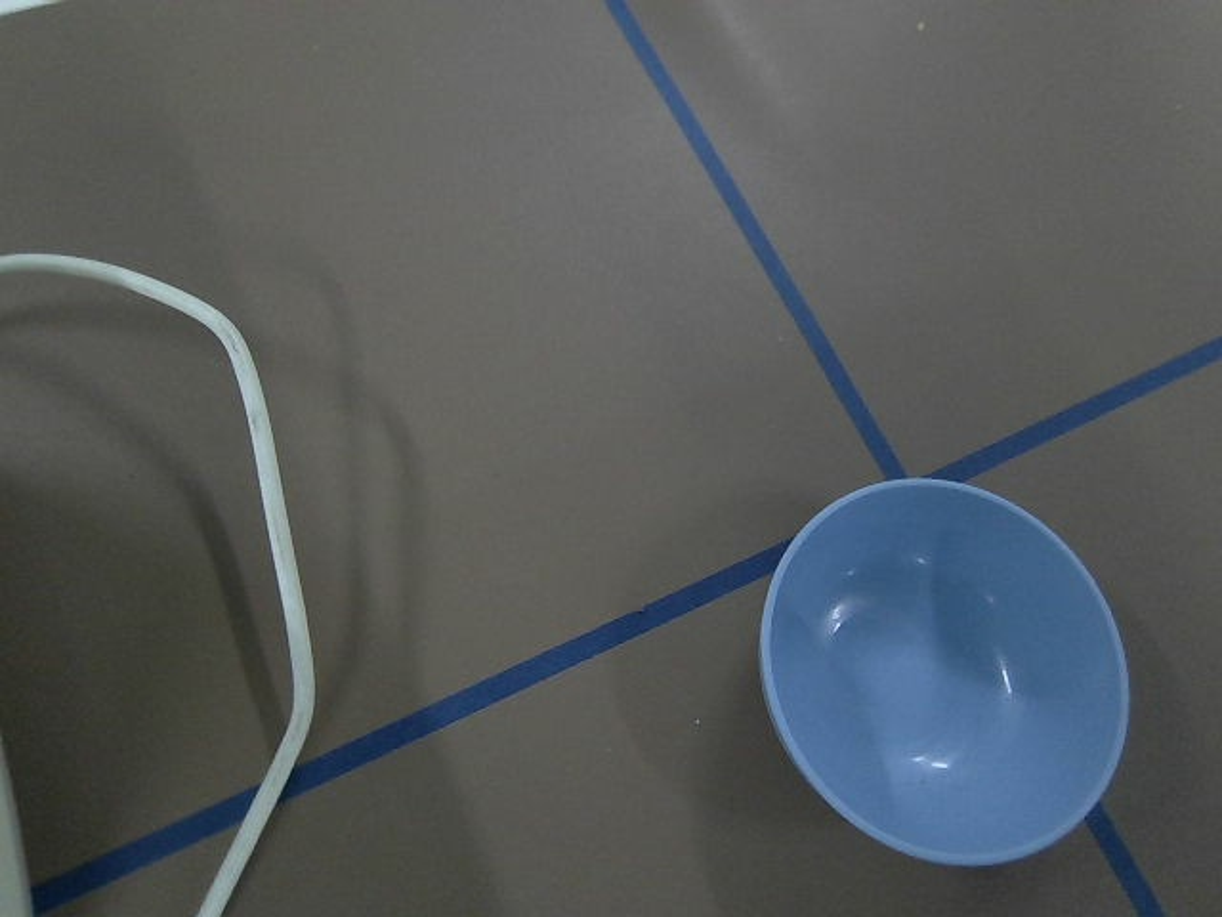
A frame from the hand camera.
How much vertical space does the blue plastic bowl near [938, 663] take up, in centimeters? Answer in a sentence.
It stands 3.8 centimeters high.
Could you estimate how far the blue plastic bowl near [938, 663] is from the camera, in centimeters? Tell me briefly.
32.0 centimeters.
